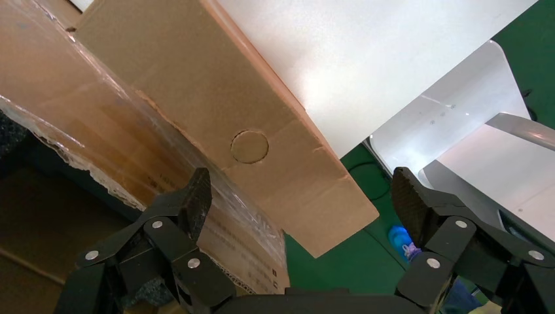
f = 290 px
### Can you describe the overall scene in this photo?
A black two-fingered gripper reaches in from the bottom edge toward brown cardboard packaging, some of it covered in clear tape. White flat surfaces fill the upper and right parts of the view. A green floor shows between them, with a bright blue item near the right finger.

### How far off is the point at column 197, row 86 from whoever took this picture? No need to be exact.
13 cm

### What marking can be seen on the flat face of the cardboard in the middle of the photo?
It has a round outline that looks pressed or cut into the cardboard.

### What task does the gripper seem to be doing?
Reaching toward cardboard packaging

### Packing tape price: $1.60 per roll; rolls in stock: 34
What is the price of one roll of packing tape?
One roll of packing tape costs $1.60.

